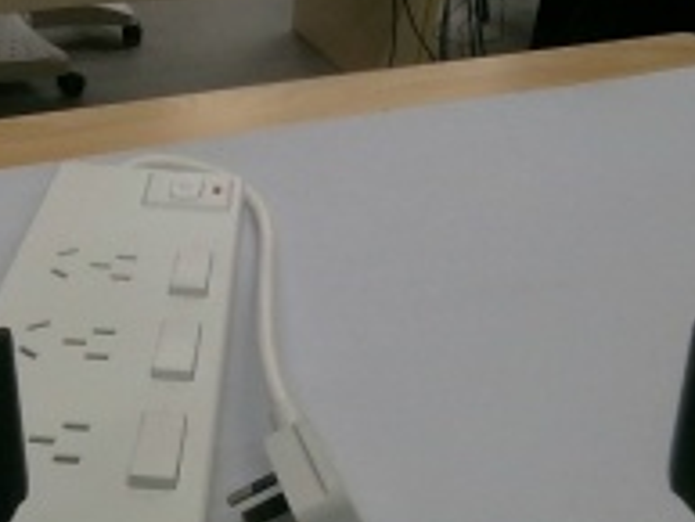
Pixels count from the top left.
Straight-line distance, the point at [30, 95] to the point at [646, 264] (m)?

1.692 meters

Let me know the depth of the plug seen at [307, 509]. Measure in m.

0.212 meters

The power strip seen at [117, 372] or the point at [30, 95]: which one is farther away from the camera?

the point at [30, 95]

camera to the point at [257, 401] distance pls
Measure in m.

0.288 meters

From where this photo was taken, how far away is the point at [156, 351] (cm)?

26.1 centimeters

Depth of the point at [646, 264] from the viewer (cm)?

39.4 centimeters

